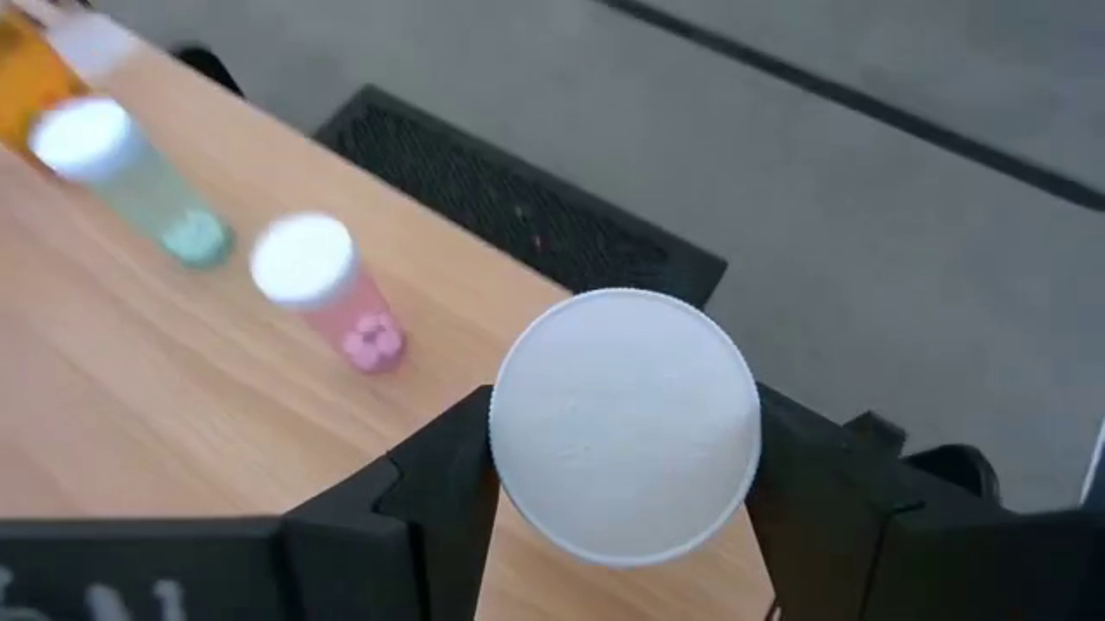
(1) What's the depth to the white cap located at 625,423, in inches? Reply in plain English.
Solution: The distance between the lens and the white cap located at 625,423 is 3.5 inches.
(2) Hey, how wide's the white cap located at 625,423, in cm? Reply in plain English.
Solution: The estimated width of the white cap located at 625,423 is 4.4 centimeters.
